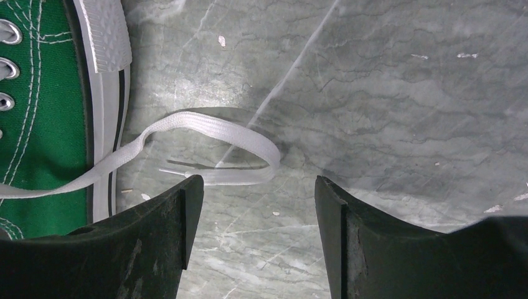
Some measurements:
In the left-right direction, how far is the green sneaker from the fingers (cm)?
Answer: Left 7.8 cm.
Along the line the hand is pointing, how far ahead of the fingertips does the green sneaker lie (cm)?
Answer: 1.9 cm.
